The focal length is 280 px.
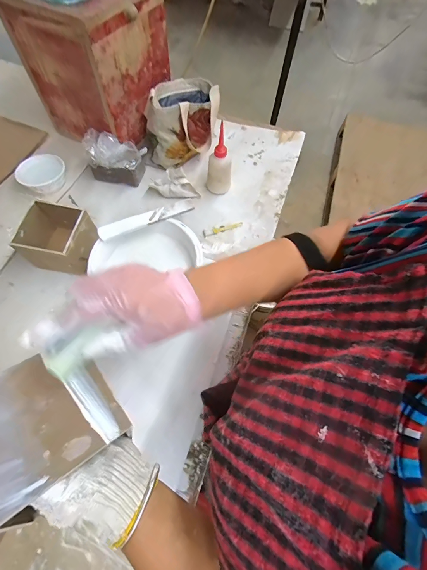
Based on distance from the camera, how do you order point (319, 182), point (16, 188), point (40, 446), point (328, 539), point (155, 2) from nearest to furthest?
point (328, 539)
point (40, 446)
point (155, 2)
point (16, 188)
point (319, 182)

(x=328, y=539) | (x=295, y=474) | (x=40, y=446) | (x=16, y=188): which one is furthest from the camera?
(x=16, y=188)

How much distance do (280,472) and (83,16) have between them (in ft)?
2.467

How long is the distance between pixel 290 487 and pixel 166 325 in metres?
0.148

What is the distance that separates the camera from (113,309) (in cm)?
22.9

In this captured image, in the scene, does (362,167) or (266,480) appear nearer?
(266,480)

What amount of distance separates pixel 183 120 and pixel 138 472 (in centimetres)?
70.6

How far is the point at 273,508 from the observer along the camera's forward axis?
16.6cm

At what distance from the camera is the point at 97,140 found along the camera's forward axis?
0.668 m

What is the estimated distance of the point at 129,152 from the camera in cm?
70.3

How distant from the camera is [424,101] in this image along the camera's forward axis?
1.910 m

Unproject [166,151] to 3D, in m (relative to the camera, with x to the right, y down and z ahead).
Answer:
(-0.123, -0.348, 0.719)

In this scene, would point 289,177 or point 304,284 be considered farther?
point 289,177

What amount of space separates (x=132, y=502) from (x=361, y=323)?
239 millimetres

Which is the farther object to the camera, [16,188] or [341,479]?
[16,188]

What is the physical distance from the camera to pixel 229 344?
57.2 cm

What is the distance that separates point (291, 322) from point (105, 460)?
0.667ft

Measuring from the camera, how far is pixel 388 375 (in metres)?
0.147

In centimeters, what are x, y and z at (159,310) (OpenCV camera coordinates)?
(-4.8, 2.3, 24.5)

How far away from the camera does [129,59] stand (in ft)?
2.034

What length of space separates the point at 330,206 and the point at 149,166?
3.616ft

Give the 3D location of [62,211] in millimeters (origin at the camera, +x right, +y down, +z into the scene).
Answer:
(-338, -165, 617)

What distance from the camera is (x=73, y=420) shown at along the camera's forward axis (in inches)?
9.35
